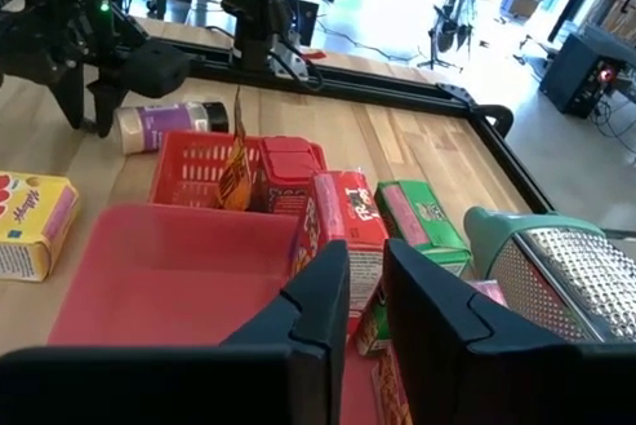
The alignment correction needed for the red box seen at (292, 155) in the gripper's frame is 47 millimeters left and 43 millimeters down.
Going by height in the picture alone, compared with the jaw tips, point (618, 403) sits lower.
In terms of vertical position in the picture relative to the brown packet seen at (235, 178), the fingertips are further down.
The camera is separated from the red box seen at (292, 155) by 359 millimeters.
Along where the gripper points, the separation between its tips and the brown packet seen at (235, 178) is 237 millimeters.
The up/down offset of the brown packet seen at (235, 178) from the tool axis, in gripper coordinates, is 60 millimeters down.
